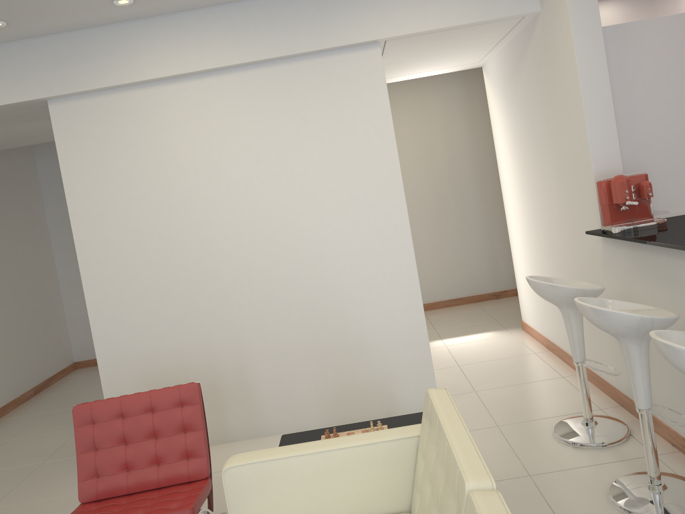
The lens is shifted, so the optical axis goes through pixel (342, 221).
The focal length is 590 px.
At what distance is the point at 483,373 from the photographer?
16.6ft

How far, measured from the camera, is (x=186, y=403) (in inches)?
129

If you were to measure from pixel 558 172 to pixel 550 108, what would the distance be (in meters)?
0.48

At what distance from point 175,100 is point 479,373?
334 cm

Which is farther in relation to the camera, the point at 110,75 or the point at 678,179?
the point at 110,75

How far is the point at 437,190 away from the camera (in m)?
7.82

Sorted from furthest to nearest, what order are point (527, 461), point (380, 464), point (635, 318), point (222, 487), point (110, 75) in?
point (110, 75) → point (222, 487) → point (527, 461) → point (635, 318) → point (380, 464)

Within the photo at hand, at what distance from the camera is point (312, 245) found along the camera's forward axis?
4413mm

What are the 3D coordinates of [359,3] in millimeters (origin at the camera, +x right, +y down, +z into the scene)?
(122, -1562, 4240)

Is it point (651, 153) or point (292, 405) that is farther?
point (292, 405)

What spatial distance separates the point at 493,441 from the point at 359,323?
124cm

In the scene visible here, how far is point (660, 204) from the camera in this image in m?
3.99

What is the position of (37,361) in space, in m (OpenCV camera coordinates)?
(-3.66, 1.67, 7.09)

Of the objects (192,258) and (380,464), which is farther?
(192,258)

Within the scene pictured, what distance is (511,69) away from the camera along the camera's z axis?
514 centimetres

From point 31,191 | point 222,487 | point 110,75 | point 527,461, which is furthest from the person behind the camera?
point 31,191

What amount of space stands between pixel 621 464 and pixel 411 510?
5.18 ft

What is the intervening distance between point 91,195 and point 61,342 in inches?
164

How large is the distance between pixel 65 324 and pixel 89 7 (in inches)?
209

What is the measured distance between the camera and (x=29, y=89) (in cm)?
429

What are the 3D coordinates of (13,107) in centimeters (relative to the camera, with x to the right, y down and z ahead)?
(-246, -85, 442)

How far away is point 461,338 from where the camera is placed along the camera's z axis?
247 inches

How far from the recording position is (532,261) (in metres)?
5.49
